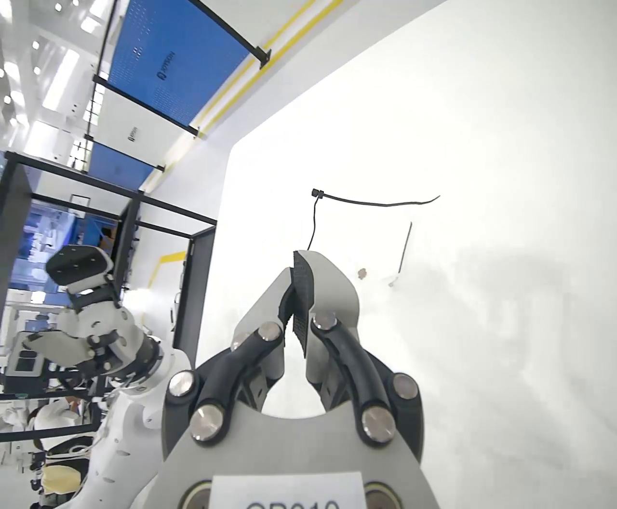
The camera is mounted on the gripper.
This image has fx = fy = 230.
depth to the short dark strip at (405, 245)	25.5 cm
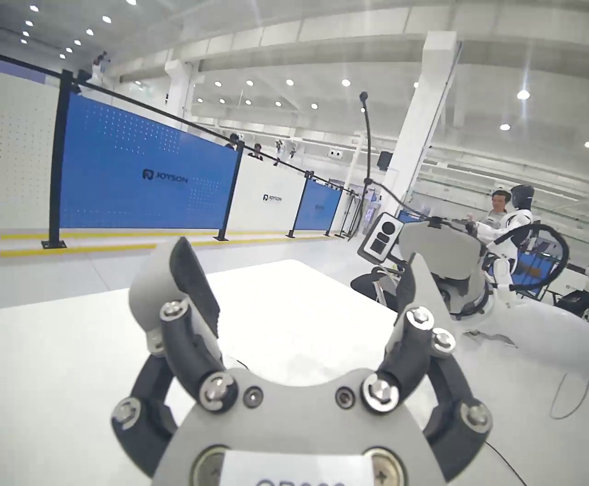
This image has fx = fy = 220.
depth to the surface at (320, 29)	420.7 cm
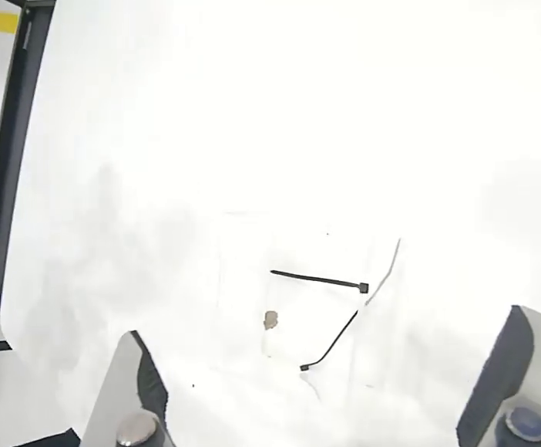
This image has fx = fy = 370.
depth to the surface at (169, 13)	35.0 cm
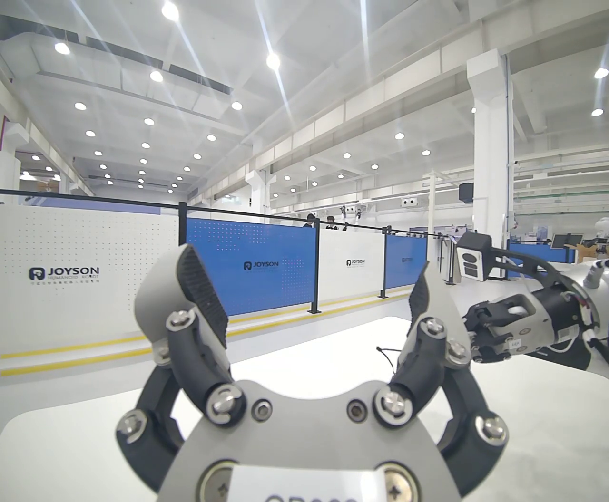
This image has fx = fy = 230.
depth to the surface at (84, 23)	312.6 cm
